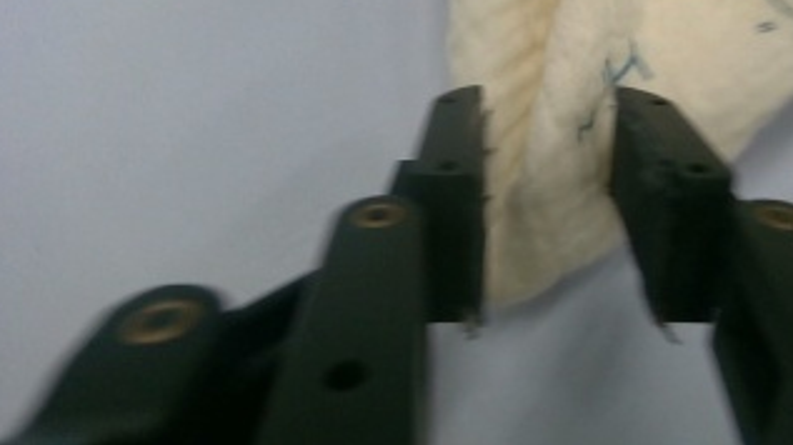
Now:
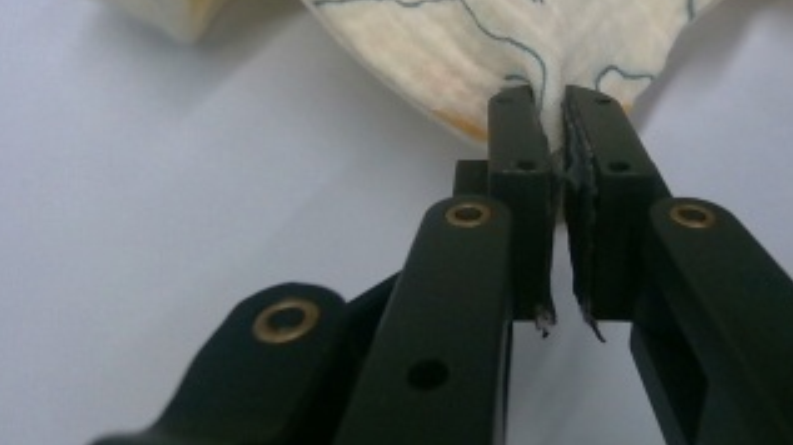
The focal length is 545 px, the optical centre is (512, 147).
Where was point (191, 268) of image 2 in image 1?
out of view
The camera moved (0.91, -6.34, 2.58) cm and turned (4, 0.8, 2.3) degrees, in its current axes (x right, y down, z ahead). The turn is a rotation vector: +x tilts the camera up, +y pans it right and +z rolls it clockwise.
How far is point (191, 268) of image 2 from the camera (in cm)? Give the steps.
Match in image 1: out of view, so can't triangulate
Depth: about 12.3 cm
